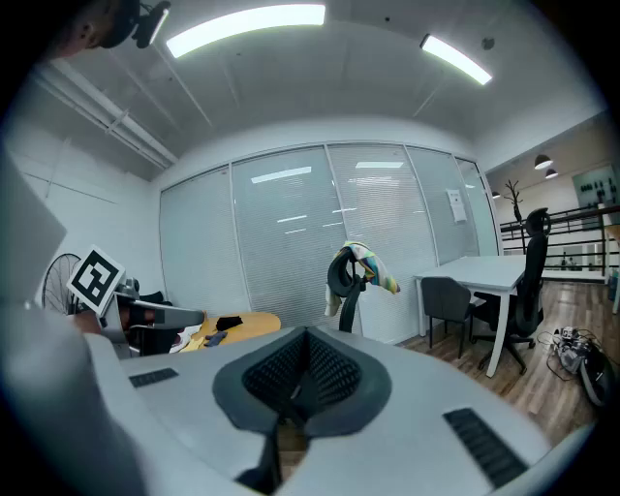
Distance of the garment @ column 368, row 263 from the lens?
532 millimeters
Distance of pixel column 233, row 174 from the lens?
1355 millimeters
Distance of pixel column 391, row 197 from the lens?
1416 millimeters
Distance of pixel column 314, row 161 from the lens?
1399 millimeters
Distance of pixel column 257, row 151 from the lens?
1360 millimeters
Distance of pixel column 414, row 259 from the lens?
1397 millimeters
